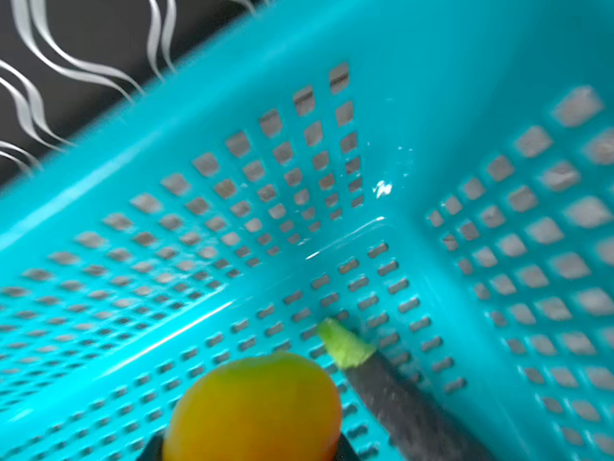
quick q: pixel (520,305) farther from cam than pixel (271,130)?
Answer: yes
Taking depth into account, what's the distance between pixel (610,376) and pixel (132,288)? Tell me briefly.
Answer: Around 157 millimetres.
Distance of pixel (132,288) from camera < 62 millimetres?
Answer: no
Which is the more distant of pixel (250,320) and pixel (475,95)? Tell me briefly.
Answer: Pixel (250,320).
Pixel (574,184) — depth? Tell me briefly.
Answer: Estimated at 101 millimetres.
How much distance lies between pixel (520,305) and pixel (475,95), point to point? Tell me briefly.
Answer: 69 millimetres
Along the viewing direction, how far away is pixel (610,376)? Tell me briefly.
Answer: Depth: 115 millimetres.
